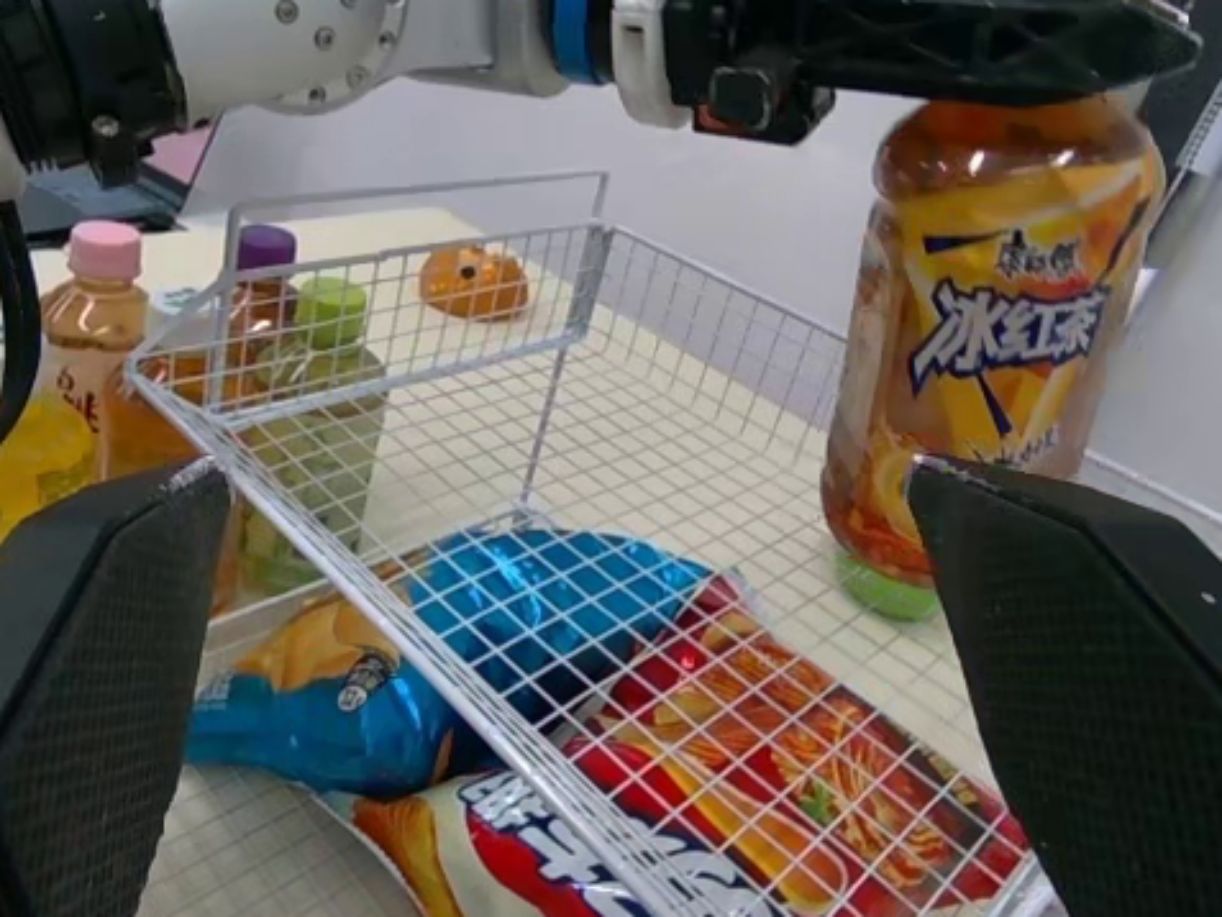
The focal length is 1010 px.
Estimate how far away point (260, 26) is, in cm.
23.9
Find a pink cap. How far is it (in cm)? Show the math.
Position in the image: (103, 254)
Edges: (67, 252), (142, 252)
Apparent span = 142 − 67 = 75 px
Real span ≈ 2.9 cm
Distance = focal length × real span / apparent span = 1010 × 2.9 / 75 = 39.1 cm
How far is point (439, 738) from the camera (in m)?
0.317
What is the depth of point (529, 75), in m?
0.263
